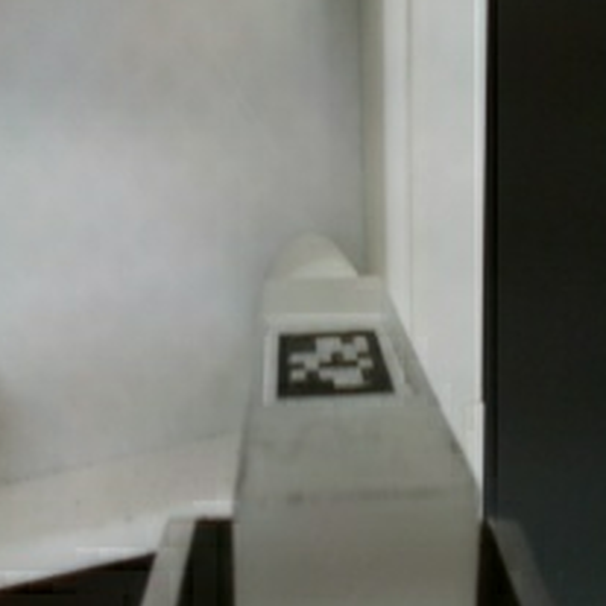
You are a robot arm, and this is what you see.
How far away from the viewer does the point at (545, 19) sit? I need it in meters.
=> 0.146 m
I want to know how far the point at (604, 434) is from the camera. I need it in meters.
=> 0.170 m
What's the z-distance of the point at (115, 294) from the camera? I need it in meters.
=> 0.144 m
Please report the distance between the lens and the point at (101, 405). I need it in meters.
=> 0.149 m
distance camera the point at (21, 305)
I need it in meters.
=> 0.142 m
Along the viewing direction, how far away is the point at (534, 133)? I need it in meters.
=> 0.151 m
